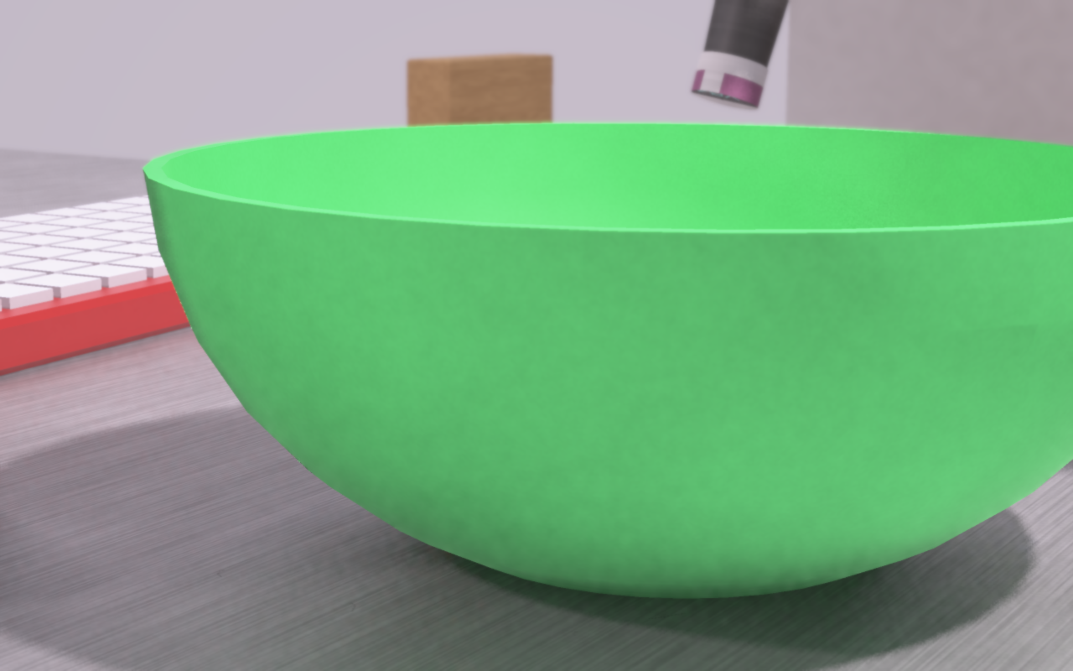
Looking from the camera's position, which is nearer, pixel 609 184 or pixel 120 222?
pixel 609 184

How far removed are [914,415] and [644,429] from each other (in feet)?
0.121

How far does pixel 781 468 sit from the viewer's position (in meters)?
0.254

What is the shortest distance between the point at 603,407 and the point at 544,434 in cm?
1.0

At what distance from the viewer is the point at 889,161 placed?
39.4 cm

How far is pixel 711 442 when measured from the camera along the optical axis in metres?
0.250

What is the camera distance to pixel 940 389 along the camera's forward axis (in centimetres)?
25.1

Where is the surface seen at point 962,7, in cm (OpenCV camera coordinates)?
(105.6, -81.1, 462.4)

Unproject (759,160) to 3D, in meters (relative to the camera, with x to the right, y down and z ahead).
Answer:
(0.048, -0.038, 0.406)

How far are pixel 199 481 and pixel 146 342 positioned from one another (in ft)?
0.474

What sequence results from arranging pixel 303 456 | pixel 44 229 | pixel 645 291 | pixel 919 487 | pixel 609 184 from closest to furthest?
pixel 645 291 → pixel 919 487 → pixel 303 456 → pixel 609 184 → pixel 44 229

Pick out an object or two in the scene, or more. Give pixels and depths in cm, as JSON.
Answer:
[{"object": "bowl", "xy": [642, 340], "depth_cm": 24.1}]

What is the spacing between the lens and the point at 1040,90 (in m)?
4.376

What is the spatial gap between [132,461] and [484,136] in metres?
0.101

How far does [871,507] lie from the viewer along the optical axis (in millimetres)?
265

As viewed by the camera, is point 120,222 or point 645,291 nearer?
point 645,291

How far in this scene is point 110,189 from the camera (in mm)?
858

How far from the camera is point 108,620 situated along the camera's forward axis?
0.939ft
